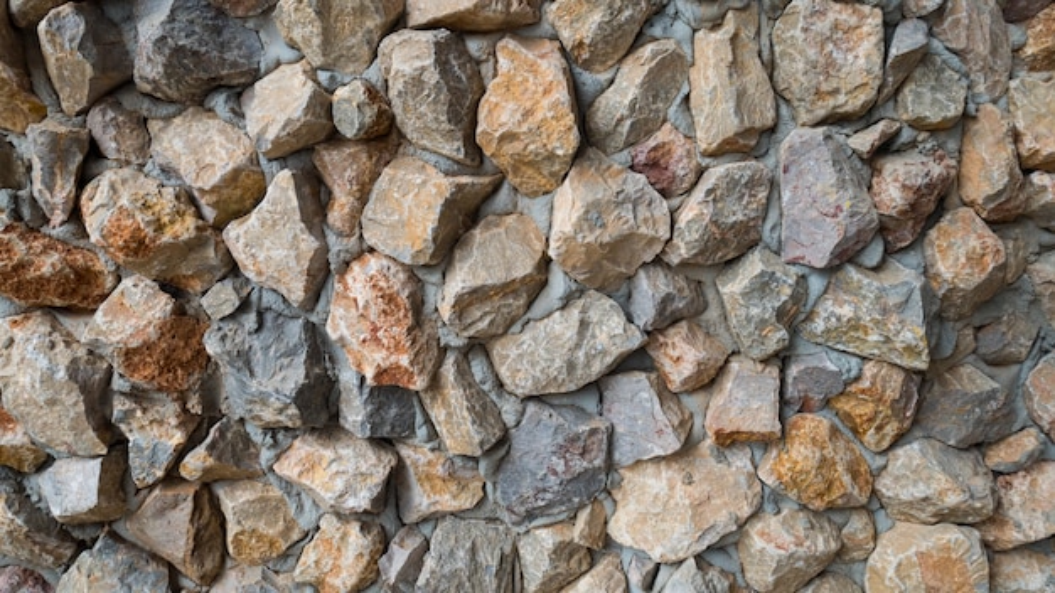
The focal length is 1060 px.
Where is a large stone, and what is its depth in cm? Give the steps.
Location: (530, 115)
Edges: (526, 39), (533, 196)
Size in the image = sqrt((533 - 526)^2 + (196 - 39)^2) = 157 px
Real size: about 19.5 cm
Distance from the camera = focal length * real size / size in the image = 1060 * 19.5 / 157 = 131.7 cm
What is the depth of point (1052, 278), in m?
1.34
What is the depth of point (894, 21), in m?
1.28
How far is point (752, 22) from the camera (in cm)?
130.9
